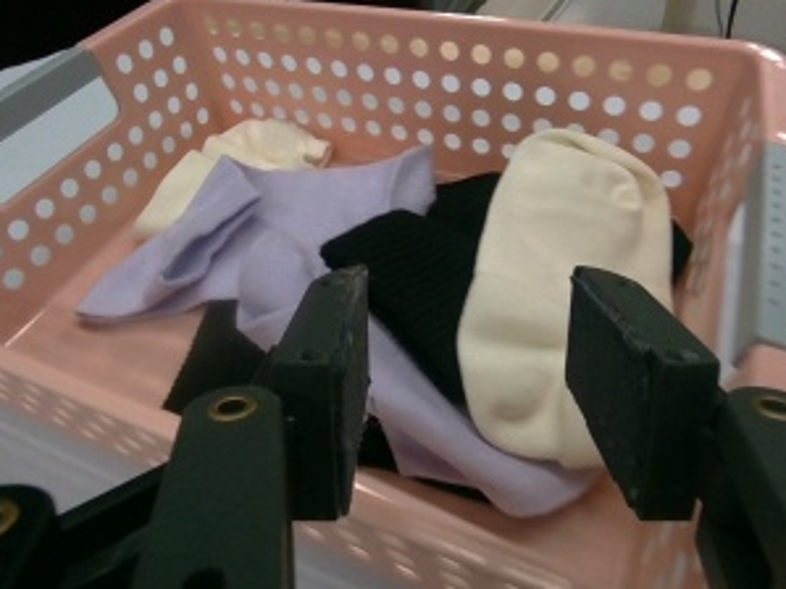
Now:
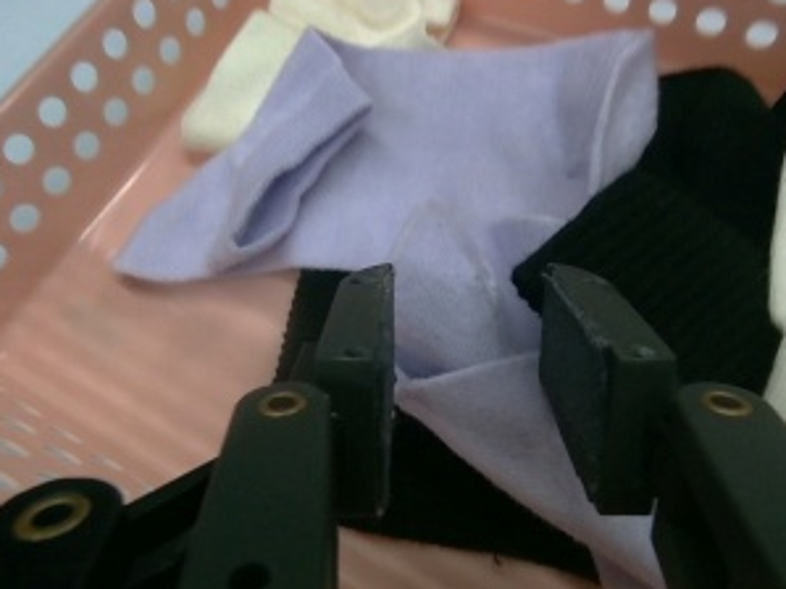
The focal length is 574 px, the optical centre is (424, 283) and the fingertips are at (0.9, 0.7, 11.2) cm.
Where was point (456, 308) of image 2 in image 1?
[287, 277]
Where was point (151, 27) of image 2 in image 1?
[118, 161]
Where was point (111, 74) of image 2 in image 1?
[88, 188]
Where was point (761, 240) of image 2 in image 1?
[479, 242]
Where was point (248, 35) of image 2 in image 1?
[184, 164]
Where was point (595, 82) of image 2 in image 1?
[391, 171]
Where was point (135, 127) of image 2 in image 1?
[100, 226]
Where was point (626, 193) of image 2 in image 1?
[393, 214]
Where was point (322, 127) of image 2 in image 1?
[227, 209]
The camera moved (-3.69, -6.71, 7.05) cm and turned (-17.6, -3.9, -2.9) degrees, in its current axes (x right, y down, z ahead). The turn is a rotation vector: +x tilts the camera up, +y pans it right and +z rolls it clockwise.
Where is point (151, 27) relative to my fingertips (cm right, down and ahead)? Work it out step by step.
In image 1: (118, 161)
Lens distortion: small
Without the rotation = (118, 161) rotated by (17.6, 3.9, 2.9) degrees = (144, -51)
Shift in y = -51 - 27 = -78 px
Pixels from centre = -51 - 283 = -334 px
Depth = (focal length * move down - pixels from centre * move ahead) / shift = (574 * (-6.71) - (-334) * 7.05) / (-78) = (-3851.54 - (-2354.7)) / (-78) = -1496.84 / (-78) = 19.2 cm
Right of the camera ≈ -9.3 cm
Down from the camera ≈ -8.6 cm
From the fingertips = (right, down, depth) - fingertips = (-9.3, -8.6, 19.2) - (0.9, 0.7, 11.2) = (-10.2, -9.3, 8.0) cm
Would the fingertips close on that exact spot? no
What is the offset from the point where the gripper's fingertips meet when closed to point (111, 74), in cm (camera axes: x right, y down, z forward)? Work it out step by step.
In image 1: (88, 188)
Lens distortion: small
Without the rotation = (88, 188) rotated by (17.6, 3.9, 2.9) degrees = (116, -20)
Shift in y = -20 - 74 = -94 px
Pixels from centre = -20 - 283 = -303 px
Depth = (focal length * move down - pixels from centre * move ahead) / shift = (574 * (-6.71) - (-303) * 7.05) / (-94) = (-3851.54 - (-2136.15)) / (-94) = -1715.39 / (-94) = 18.2 cm
Right of the camera = (x - centre x) * depth / focal length = (111 - 424) * 18.2 / 574 = -9.9 cm
Down from the camera = (y - centre y) * depth / focal length = (74 - 283) * 18.2 / 574 = -6.6 cm
From the fingertips = (right, down, depth) - fingertips = (-9.9, -6.6, 18.2) - (0.9, 0.7, 11.2) = (-10.8, -7.3, 7.0) cm
Would the fingertips close on that exact spot? no
